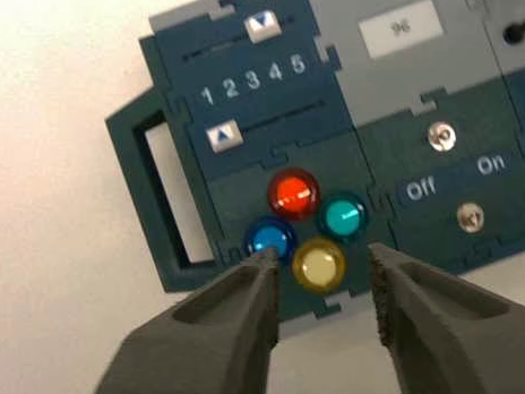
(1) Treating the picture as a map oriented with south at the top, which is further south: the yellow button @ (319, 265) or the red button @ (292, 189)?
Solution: The red button
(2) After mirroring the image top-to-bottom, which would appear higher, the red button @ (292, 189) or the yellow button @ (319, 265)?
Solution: The yellow button
